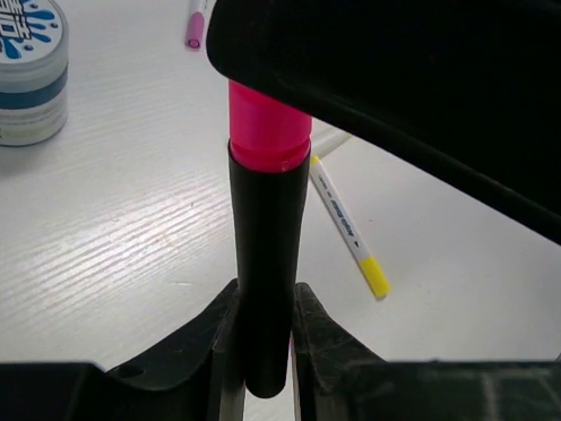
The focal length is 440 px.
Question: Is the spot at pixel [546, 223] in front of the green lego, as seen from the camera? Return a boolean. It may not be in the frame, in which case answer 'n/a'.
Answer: n/a

Question: From the camera, how far is the yellow-tipped pen? No need to be exact. It may not be in the frame, in which case answer 'n/a'.
Answer: 34 centimetres

